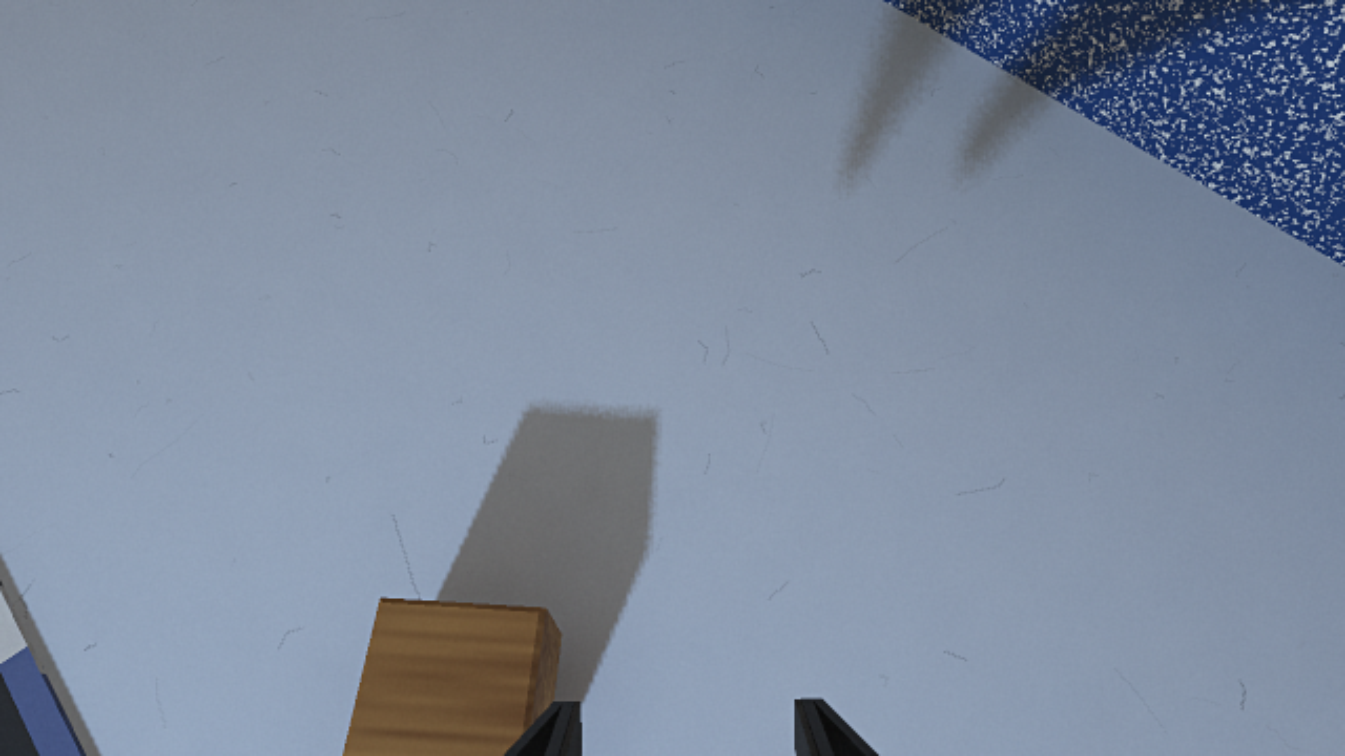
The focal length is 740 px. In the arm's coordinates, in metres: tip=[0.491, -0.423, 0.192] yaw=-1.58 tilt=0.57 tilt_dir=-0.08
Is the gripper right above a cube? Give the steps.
Cube: at (452, 679)
Going straight down, the gripper lands at: (669, 749)
Error right in the picture: about -0.050 m
Error up in the picture: about 0.014 m
Picture right, in the arm's axes = (cos(yaw), sin(yaw)) = (cos(-1.58), sin(-1.58)) = (-0.009, -1.000)
Picture up, in the arm's axes = (-sin(yaw), cos(yaw)) = (1.000, -0.009)
Move = error right * picture right + error up * picture up = -0.050 * (-0.009, -1.000) + 0.014 * (1.000, -0.009) = (0.014, 0.050) m
Goal = tip + move = (0.491, -0.423) + (0.014, 0.050) = (0.505, -0.373) m
Length of the move = sqrt(0.014^2 + 0.050^2) = 0.052 m
Lined up (within 0.02 m)? 0.052 >= 0.02, so no
